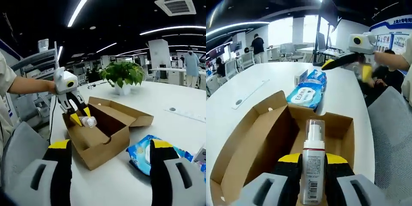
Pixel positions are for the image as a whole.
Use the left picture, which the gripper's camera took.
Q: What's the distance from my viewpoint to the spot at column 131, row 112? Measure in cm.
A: 42.2 cm
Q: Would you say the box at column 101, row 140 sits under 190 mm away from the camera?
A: Nope
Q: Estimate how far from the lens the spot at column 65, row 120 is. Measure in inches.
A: 16.3 in
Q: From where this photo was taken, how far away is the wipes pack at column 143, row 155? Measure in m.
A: 0.185 m
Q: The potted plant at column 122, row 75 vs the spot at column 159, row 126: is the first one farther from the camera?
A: Yep
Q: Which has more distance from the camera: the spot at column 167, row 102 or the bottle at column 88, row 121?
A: The spot at column 167, row 102
